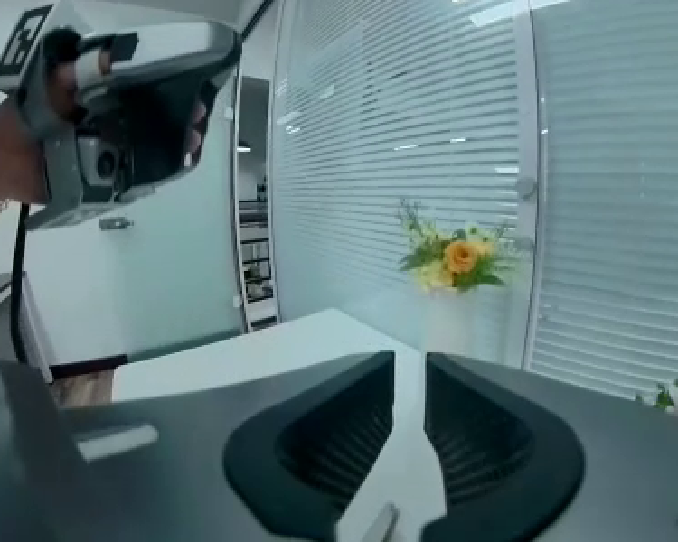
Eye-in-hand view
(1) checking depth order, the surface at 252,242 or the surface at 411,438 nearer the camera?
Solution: surface at 411,438
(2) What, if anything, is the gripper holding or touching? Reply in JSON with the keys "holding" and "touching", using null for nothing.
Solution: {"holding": null, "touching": null}
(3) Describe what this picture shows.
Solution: A wrist or hand-held gripper camera looks over a white surface in a bright room with glass walls and blinds, with flowers in a white vase and a hand holding another device at the upper left.
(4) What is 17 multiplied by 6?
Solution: 17 multiplied by 6 is 102.
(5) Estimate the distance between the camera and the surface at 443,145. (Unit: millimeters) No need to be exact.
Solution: 469
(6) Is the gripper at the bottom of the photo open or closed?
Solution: The gripper looks open, with a gap between its two black fingers.
